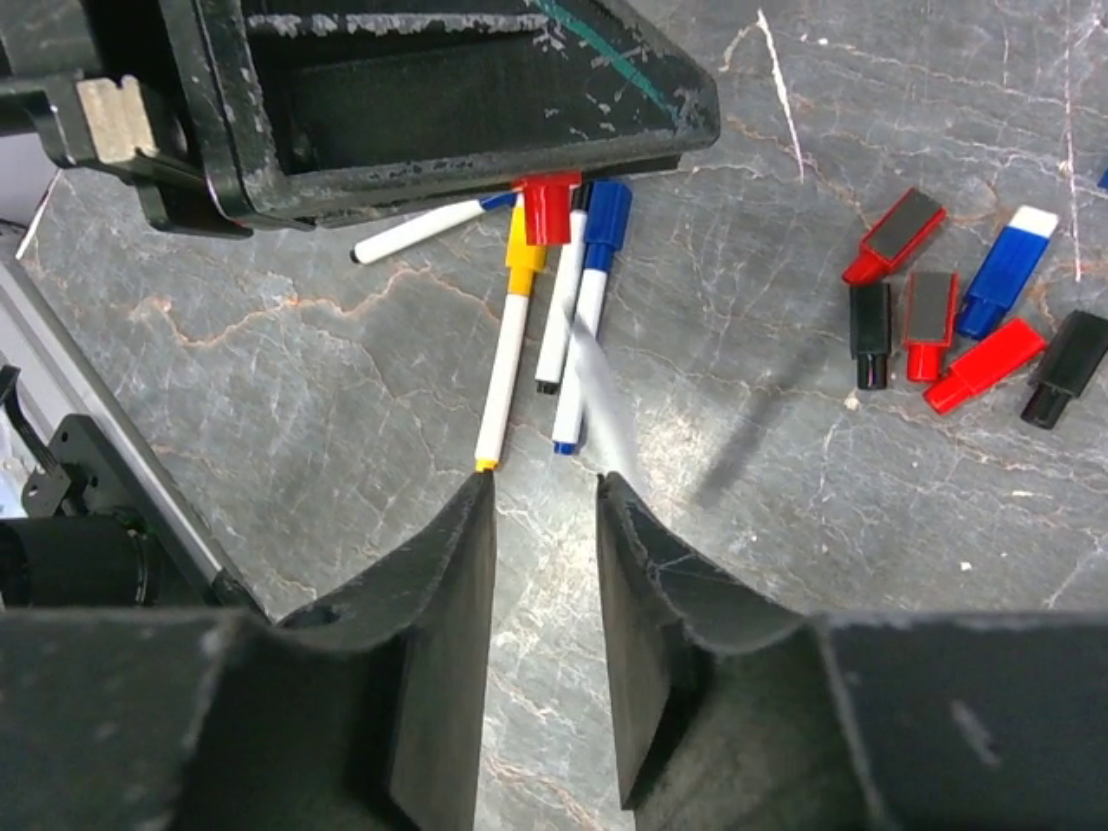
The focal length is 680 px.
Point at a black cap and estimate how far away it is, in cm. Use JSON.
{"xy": [1075, 354], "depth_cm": 18.9}
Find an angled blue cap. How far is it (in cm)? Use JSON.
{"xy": [610, 206], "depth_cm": 25.3}
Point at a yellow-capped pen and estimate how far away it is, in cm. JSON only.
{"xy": [525, 260], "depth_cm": 26.7}
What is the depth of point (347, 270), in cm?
32.0
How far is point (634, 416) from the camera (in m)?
0.25
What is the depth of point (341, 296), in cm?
32.0
